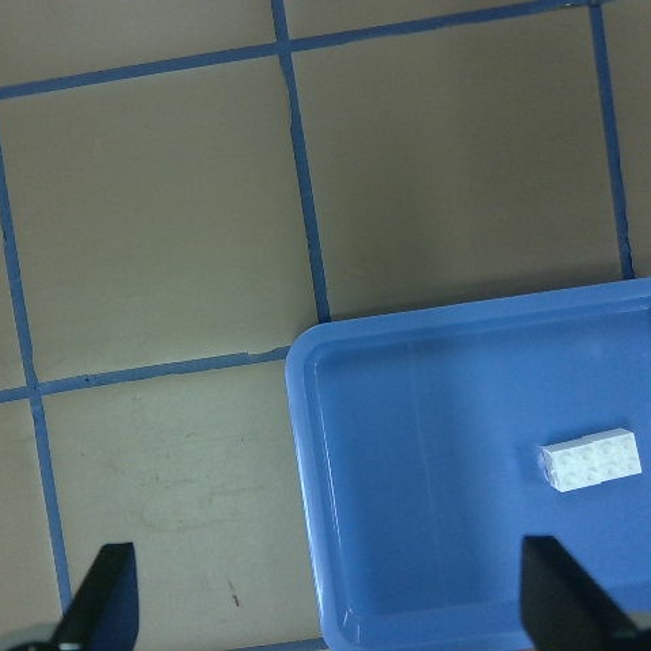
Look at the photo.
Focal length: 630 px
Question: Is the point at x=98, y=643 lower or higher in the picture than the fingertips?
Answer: Lower

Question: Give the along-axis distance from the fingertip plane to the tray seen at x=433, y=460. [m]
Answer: 0.331 metres

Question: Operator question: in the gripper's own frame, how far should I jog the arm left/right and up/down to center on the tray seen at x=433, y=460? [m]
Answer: Right by 0.110 metres; down by 0.085 metres

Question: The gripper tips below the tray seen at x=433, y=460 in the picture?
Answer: Yes

